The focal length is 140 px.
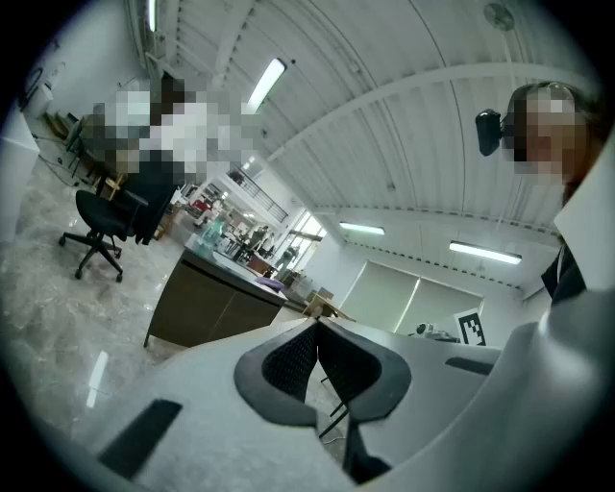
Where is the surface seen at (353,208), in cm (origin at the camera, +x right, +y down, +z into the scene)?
(98.7, -91.5, 332.4)

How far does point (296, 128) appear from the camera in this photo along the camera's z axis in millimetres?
2107

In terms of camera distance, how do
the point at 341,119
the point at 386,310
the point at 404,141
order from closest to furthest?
the point at 404,141
the point at 341,119
the point at 386,310

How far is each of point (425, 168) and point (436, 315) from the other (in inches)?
131.66

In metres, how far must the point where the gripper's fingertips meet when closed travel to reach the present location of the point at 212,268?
0.845

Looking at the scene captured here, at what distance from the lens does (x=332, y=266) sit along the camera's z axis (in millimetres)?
5192

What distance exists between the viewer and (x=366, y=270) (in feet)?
14.706

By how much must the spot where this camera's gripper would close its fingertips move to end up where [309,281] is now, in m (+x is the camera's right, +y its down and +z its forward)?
(-0.068, 1.201, 5.050)

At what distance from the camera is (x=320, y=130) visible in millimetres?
1923

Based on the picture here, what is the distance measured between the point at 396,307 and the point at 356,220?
2546mm

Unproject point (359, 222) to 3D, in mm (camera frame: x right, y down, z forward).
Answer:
(1246, -621, 3624)

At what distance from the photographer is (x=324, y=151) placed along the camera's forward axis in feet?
7.542

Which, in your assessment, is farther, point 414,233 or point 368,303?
point 368,303

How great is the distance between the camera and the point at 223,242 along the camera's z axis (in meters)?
1.069

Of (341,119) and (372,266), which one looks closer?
(341,119)

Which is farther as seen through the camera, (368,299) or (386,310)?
(368,299)

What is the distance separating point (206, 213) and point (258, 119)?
8.363ft

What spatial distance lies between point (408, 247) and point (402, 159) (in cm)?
237.5

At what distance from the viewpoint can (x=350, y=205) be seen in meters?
3.336

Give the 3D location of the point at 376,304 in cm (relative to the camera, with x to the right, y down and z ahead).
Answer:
(182.8, 163.8, 376.6)

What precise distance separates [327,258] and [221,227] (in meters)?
4.750

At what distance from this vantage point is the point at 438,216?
1.876m

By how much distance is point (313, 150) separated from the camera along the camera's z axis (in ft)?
7.932

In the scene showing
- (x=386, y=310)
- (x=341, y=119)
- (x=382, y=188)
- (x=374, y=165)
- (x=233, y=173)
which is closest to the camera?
(x=341, y=119)

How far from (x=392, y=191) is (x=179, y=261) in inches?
108.88

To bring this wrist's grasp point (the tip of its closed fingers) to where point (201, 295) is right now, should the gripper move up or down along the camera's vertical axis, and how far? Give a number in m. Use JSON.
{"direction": "down", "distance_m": 0.237}

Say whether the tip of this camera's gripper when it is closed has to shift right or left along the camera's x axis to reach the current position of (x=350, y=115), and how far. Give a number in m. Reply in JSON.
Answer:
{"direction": "right", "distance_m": 0.488}
